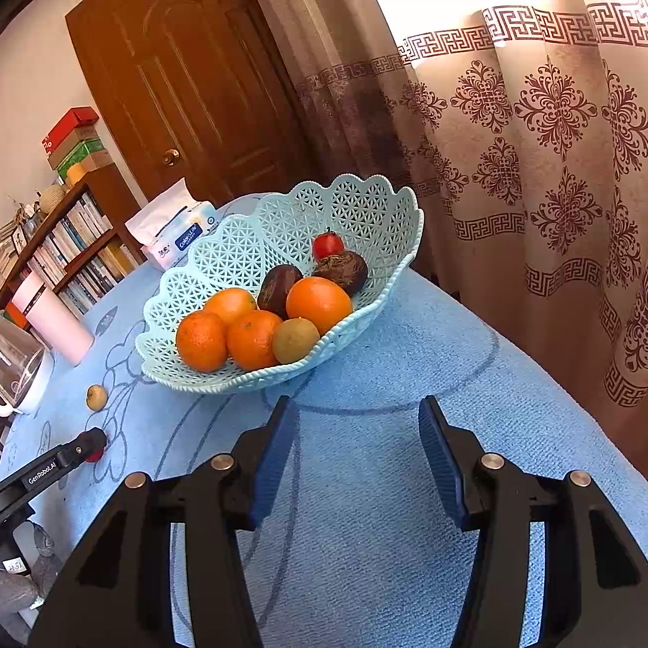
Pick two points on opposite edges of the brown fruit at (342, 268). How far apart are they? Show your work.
Physical span ≈ 3.3 cm
Endpoints: (324, 258), (365, 281)
Span in pixels = sqrt((365 - 324)^2 + (281 - 258)^2) = 47 px
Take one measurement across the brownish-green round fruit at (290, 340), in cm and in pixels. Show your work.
Physical span ≈ 2.7 cm
Endpoints: (272, 350), (316, 328)
Span in pixels = sqrt((316 - 272)^2 + (350 - 328)^2) = 49 px
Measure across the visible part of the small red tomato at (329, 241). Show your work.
Physical span ≈ 2.4 cm
Endpoints: (312, 249), (340, 237)
Span in pixels = sqrt((340 - 312)^2 + (249 - 237)^2) = 30 px
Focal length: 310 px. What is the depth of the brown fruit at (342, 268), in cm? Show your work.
Depth = focal length * physical span / span in pixels = 310 * 3.3 / 47 = 21.8 cm
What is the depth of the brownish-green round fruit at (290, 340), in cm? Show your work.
Depth = focal length * physical span / span in pixels = 310 * 2.7 / 49 = 17.1 cm
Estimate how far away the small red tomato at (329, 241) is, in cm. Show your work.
Depth = focal length * physical span / span in pixels = 310 * 2.4 / 30 = 24.8 cm
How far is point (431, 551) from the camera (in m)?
0.090
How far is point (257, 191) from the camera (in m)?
1.180
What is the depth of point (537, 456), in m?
0.102
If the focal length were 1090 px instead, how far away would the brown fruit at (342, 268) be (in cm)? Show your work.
Depth = focal length * physical span / span in pixels = 1090 * 3.3 / 47 = 76.5 cm
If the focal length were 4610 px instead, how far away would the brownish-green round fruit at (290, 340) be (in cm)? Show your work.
Depth = focal length * physical span / span in pixels = 4610 * 2.7 / 49 = 254.0 cm
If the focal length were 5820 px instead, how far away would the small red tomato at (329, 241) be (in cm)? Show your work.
Depth = focal length * physical span / span in pixels = 5820 * 2.4 / 30 = 465.6 cm
